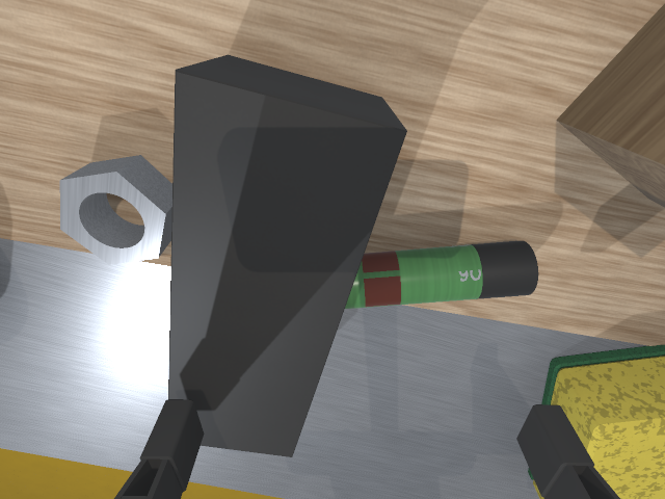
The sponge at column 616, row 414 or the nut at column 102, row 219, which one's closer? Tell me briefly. the nut
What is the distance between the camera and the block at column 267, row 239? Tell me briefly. That's 9.2 cm.
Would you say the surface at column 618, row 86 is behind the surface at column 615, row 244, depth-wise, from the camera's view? No
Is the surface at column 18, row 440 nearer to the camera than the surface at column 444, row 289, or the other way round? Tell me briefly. The surface at column 444, row 289 is the nearer one.
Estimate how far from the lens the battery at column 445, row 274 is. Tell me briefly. Estimated at 12.9 cm.
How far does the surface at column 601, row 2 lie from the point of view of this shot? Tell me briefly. About 10.3 cm.
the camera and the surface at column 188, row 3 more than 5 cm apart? Yes
